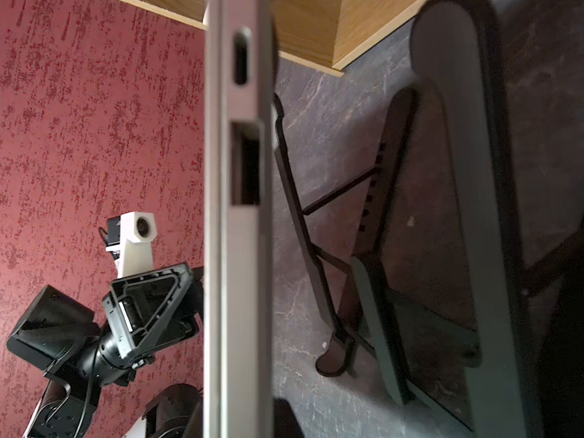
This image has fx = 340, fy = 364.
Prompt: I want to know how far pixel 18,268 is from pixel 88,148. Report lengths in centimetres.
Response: approx 27.3 centimetres

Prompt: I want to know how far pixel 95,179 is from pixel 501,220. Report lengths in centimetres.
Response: approx 75.1 centimetres

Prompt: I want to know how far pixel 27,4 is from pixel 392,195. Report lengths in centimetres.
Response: approx 82.8 centimetres

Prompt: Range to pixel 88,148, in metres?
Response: Looks like 0.680 metres.

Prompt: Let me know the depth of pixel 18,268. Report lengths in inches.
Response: Somewhere near 23.9 inches.

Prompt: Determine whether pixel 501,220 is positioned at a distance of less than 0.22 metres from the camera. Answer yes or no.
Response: yes

